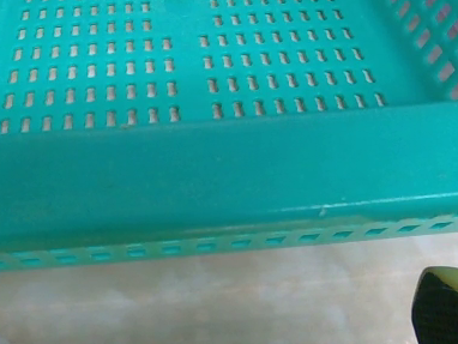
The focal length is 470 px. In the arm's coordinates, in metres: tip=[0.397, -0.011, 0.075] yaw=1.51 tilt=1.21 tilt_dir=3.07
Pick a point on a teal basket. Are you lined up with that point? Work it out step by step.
Teal basket: at (100, 42)
Where the gripper would land, going straight down: (179, 287)
Error right in the picture ≈ -0.038 m
Error up in the picture ≈ 0.144 m
Picture right, in the arm's axes = (cos(yaw), sin(yaw)) = (cos(1.51), sin(1.51)) = (0.061, 0.998)
Picture up, in the arm's axes = (-sin(yaw), cos(yaw)) = (-0.998, 0.061)
Move = error right × picture right + error up × picture up = -0.038 × (0.061, 0.998) + 0.144 × (-0.998, 0.061) = (-0.146, -0.029) m
Target = tip + move = (0.397, -0.011) + (-0.146, -0.029) = (0.251, -0.040) m
Distance to move = √((-0.146)² + (-0.029)²) = 0.149 m
Lined up (within 0.02 m)? 0.149 ≥ 0.02, so no
